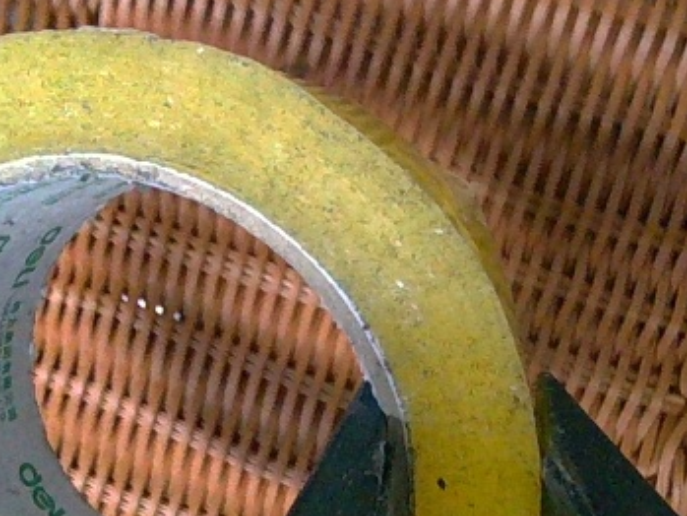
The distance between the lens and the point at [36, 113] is 91 mm.
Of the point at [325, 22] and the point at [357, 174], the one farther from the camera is the point at [325, 22].
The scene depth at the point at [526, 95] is 189 mm.
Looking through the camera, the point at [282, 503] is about 207 mm away.
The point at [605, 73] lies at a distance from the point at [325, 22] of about 70 mm.
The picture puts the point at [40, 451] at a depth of 145 mm.
